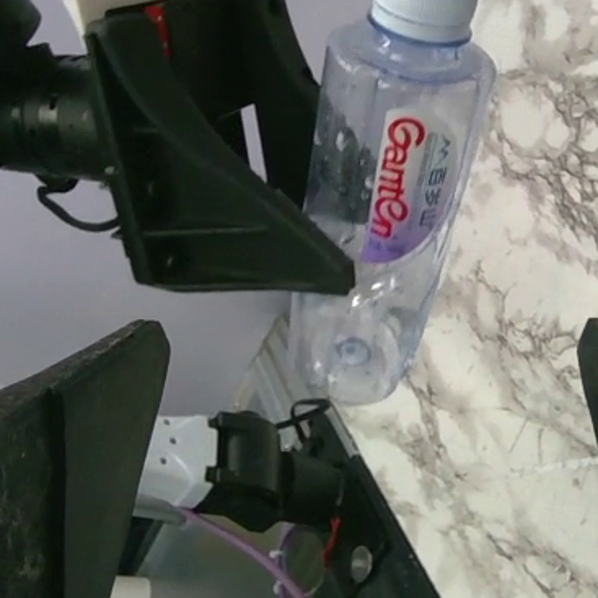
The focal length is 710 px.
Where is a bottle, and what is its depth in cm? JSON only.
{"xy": [408, 74], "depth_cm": 21.1}
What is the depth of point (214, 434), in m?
0.596
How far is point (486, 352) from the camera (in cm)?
59.2
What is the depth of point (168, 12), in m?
0.269
